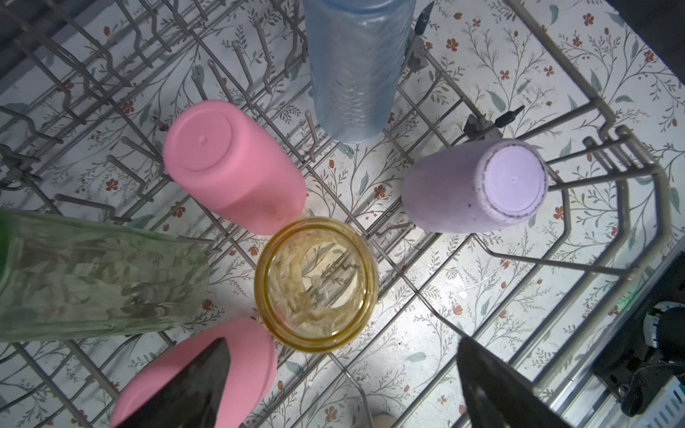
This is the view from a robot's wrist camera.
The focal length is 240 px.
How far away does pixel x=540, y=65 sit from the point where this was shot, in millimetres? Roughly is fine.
Its depth is about 322 mm.
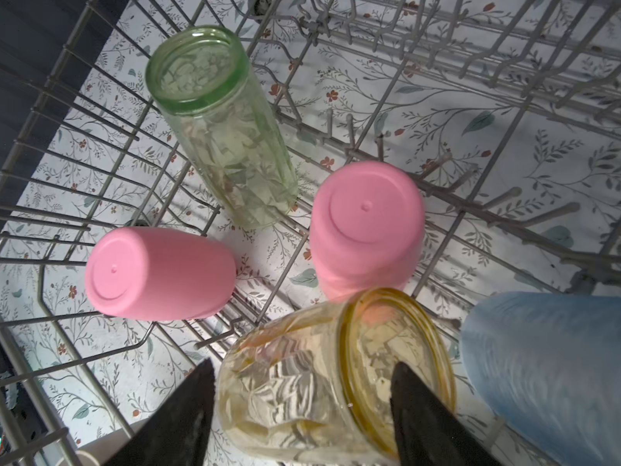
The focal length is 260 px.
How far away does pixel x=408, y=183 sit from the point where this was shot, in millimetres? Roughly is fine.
Its depth is about 141 mm.
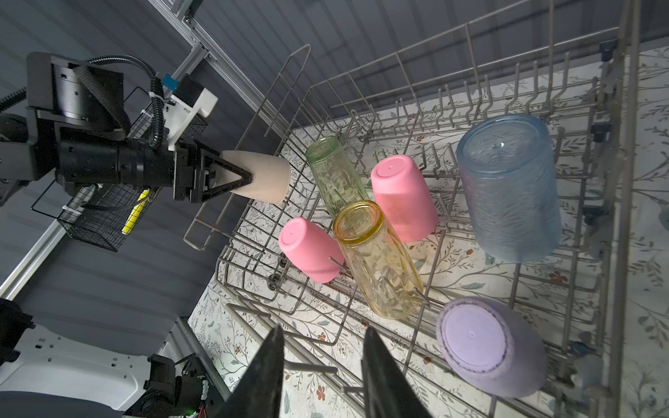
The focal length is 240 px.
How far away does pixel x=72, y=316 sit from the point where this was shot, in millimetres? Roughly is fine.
Its depth is about 567 mm.
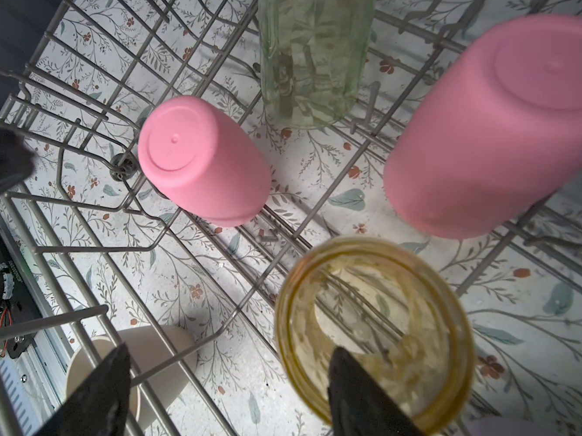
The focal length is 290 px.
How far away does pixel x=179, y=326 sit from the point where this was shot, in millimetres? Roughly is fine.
Its depth is about 312 mm.
